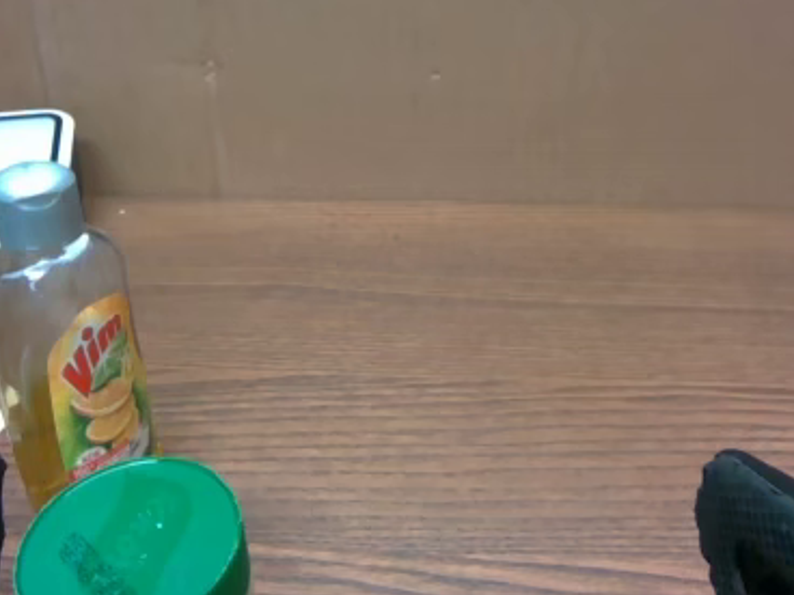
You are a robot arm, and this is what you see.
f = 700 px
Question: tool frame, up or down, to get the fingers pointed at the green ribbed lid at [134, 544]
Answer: down

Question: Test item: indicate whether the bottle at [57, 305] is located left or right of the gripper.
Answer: left

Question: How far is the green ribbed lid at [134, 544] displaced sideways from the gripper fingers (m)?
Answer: 0.069 m to the left

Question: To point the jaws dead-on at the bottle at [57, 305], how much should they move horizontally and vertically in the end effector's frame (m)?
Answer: 0.116 m to the left; 0.065 m down

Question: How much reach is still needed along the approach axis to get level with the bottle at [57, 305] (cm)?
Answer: 15.3 cm

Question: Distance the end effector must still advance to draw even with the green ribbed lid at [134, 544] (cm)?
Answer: 7.6 cm

